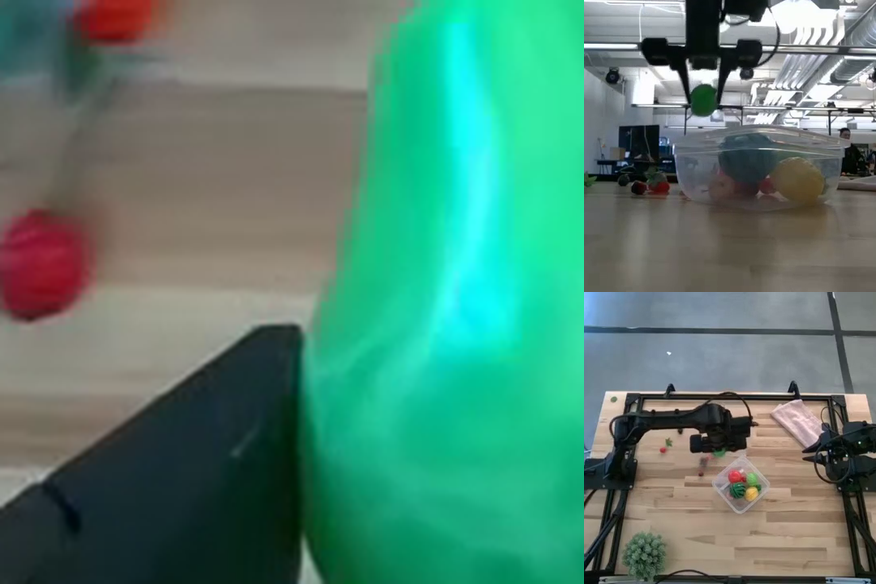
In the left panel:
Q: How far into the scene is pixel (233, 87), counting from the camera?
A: 25cm or so.
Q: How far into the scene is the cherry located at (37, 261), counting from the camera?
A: 25cm or so.
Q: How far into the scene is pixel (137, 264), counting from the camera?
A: 26cm or so.
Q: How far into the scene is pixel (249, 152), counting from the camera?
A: 25cm or so.
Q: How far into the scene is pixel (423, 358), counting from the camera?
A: 9cm or so.
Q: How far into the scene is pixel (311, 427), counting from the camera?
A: 9cm or so.
